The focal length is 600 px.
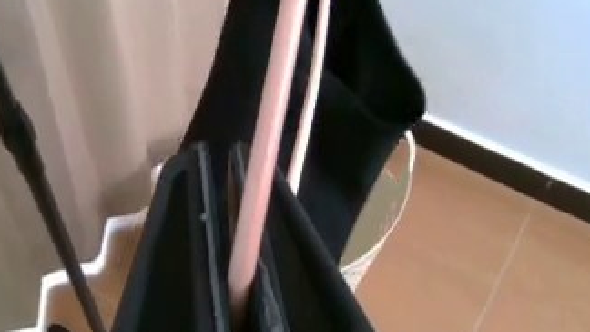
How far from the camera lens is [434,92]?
5.175ft

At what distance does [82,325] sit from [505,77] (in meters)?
1.093

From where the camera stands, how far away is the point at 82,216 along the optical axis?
1.196 m

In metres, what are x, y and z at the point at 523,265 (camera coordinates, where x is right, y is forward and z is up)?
(0.515, 1.494, -0.232)

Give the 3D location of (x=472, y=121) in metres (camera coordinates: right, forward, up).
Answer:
(0.421, 1.577, 0.108)

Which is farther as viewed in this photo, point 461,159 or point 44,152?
point 461,159

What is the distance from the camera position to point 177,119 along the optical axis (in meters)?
1.437

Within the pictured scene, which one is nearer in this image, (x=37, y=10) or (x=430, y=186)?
(x=37, y=10)

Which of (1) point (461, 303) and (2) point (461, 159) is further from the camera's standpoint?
(2) point (461, 159)

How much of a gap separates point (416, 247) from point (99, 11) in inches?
36.50

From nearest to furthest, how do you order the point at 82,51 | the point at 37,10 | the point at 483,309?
the point at 37,10 → the point at 82,51 → the point at 483,309

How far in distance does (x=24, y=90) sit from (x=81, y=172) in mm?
285

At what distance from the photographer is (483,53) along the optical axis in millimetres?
1436

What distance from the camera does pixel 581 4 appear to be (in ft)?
4.117

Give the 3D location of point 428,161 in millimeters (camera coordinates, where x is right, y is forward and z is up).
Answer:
(340, 1673, 11)

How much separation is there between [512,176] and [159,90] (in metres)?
0.904

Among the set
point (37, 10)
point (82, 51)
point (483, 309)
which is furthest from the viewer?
point (483, 309)

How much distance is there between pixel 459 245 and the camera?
1.514 metres

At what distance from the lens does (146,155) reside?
135.8 cm

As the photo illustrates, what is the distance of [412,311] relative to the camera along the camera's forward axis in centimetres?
139.2

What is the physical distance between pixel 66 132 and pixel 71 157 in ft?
0.206

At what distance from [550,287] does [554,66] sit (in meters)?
0.491

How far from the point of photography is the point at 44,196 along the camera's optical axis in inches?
24.62
